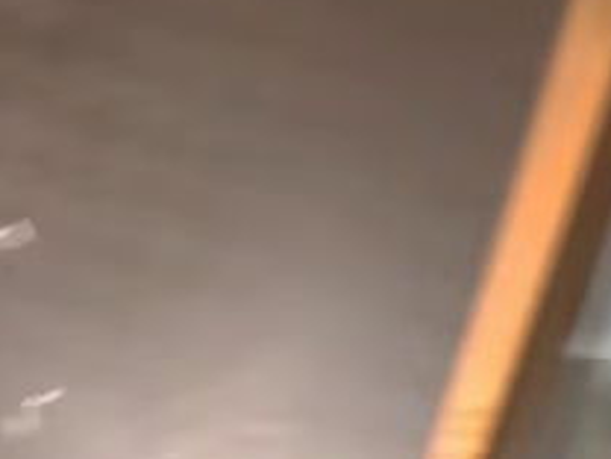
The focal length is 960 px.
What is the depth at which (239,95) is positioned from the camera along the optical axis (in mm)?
265

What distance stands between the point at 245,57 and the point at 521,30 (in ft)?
0.25

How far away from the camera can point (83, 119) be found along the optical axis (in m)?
0.28

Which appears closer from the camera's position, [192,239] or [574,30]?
[574,30]

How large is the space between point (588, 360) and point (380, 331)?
5.7 centimetres

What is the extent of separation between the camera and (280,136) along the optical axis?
26.4 cm

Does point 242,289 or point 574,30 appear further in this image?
point 242,289

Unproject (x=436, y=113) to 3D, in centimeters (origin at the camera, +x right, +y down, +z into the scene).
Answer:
(3.6, -3.1, 25.4)

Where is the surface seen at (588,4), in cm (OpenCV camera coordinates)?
(7.4, -5.8, 24.1)

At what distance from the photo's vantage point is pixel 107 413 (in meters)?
0.28

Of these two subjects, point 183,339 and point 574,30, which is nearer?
point 574,30

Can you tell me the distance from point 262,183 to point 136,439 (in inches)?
3.32

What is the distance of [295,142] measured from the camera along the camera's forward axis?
26.3cm

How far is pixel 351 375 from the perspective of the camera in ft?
0.88

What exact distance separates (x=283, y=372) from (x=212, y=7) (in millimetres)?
103

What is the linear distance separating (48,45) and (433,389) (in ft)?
0.47

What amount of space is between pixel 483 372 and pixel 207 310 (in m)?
0.08

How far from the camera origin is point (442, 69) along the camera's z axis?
25.2cm

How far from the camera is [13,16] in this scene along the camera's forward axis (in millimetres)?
277

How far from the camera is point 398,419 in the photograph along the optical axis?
0.870 ft

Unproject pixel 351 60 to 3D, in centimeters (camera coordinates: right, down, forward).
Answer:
(1.3, -4.6, 25.7)
